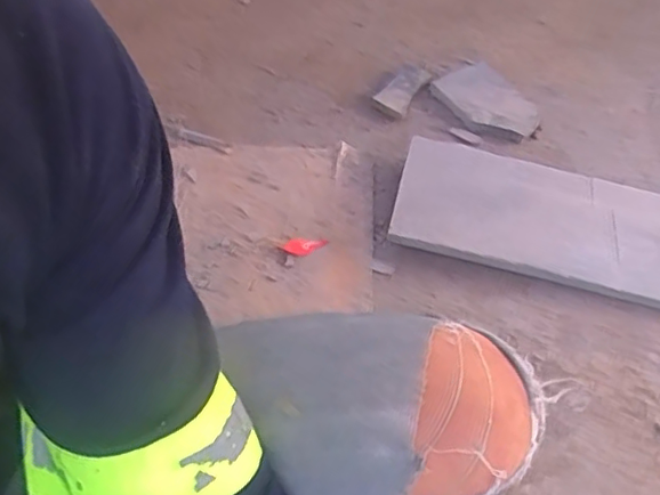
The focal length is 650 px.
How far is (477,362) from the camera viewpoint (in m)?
0.340

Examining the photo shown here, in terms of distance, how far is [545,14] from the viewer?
127.6 centimetres

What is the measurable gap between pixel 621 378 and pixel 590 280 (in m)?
0.137

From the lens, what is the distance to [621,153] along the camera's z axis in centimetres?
106.4

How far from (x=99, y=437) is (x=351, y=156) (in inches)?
31.79

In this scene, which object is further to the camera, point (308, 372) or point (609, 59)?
point (609, 59)

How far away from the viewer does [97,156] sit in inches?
9.66

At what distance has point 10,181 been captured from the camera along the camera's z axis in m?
0.222

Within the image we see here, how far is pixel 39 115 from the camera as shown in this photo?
0.227 m

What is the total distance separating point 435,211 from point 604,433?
14.43 inches

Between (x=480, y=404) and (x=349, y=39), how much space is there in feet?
3.250

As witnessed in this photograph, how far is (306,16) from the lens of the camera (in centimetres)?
123.8

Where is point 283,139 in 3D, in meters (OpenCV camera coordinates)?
(-0.076, -0.178, 1.068)

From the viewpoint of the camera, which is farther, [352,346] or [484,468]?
[352,346]

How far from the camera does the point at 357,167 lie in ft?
3.387

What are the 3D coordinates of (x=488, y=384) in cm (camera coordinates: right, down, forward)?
(8.1, 7.0, 33.0)

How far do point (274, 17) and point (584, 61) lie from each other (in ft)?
1.920

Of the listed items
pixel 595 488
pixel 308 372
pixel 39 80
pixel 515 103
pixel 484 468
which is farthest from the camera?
pixel 515 103

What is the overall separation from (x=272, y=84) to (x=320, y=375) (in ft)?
2.882

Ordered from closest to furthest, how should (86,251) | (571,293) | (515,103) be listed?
(86,251) < (571,293) < (515,103)

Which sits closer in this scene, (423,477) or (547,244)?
(423,477)

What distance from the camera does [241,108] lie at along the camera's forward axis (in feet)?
3.660

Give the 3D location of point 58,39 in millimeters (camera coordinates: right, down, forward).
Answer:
(-99, -76, 236)
